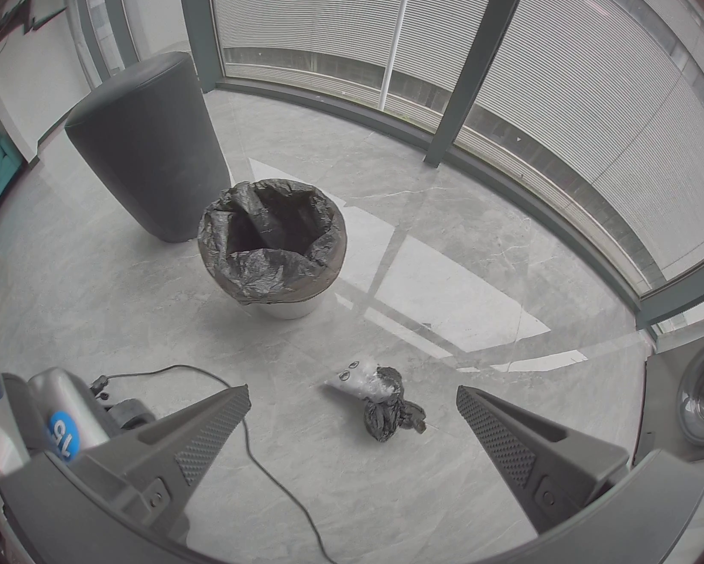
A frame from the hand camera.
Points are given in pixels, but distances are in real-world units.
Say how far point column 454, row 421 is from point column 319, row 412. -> 32.7 cm
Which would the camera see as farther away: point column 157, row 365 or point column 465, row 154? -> point column 465, row 154
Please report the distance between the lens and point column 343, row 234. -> 35.2 cm
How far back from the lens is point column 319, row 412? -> 44.9 cm
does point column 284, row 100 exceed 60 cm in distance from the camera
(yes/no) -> yes
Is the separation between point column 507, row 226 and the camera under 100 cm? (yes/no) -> yes
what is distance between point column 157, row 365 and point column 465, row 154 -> 131.6 cm
